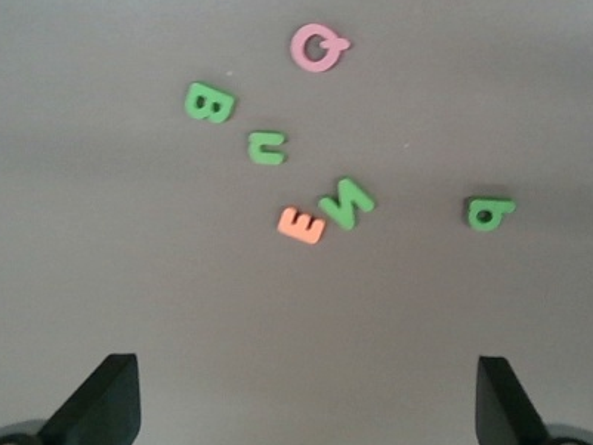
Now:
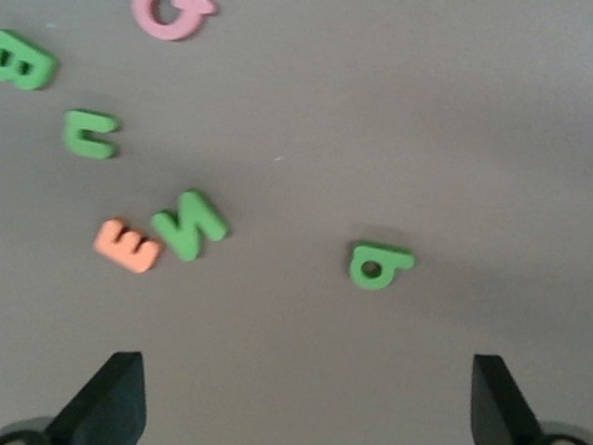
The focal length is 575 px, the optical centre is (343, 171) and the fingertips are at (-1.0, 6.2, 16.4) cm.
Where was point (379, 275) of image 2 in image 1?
[490, 219]
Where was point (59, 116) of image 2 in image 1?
[243, 137]
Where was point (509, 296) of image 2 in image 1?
[590, 221]
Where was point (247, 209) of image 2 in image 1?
[387, 185]
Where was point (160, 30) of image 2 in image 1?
[313, 65]
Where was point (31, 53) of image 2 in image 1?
[219, 96]
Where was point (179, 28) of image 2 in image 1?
[326, 62]
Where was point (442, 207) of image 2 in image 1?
[531, 163]
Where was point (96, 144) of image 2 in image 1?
[272, 154]
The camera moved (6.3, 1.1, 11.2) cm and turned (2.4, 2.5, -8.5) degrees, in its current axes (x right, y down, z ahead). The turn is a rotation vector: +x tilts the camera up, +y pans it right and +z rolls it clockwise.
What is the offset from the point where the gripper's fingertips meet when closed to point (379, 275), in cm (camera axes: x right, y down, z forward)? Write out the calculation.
Match in image 1: (490, 219)
Lens distortion: small
With the camera's turn undone = (490, 219) rotated by (-2.4, -2.5, 8.5) degrees = (454, 262)
Disparity in x = 454 - 379 = 75 px
Pixels from centre = 454 - 343 = 111 px
Depth = (focal length · move right - pixels from centre · move ahead) / disparity = (575 · 6.3 - 111 · 11.2) / 75 = (3622.5 - 1243.2) / 75 = 2379.3 / 75 = 31.7 cm
Right of the camera = (x - centre x) · depth / focal length = (379 - 343) · 31.7 / 575 = 2.0 cm
Down from the camera = (y - centre y) · depth / focal length = (275 - 171) · 31.7 / 575 = 5.7 cm
Offset = (right, down, depth) - fingertips = (2.0, 5.7, 31.7) - (-1.0, 6.2, 16.4) = (3.0, -0.5, 15.3) cm
Between the fingers? no
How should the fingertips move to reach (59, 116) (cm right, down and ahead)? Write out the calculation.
Match in image 1: (243, 137)
Lens distortion: small
With the camera's turn undone = (243, 137) rotated by (-2.4, -2.5, 8.5) degrees = (222, 145)
Disparity in x = 222 - 59 = 163 px
Pixels from centre = 222 - 343 = -121 px
Depth = (focal length · move right - pixels from centre · move ahead) / disparity = (575 · 6.3 - (-121) · 11.2) / 163 = (3622.5 - (-1355.2)) / 163 = 4977.7 / 163 = 30.5 cm
Right of the camera = (x - centre x) · depth / focal length = (59 - 343) · 30.5 / 575 = -15.1 cm
Down from the camera = (y - centre y) · depth / focal length = (116 - 171) · 30.5 / 575 = -2.9 cm
Offset = (right, down, depth) - fingertips = (-15.1, -2.9, 30.5) - (-1.0, 6.2, 16.4) = (-14.1, -9.1, 14.1) cm
Between the fingers? no
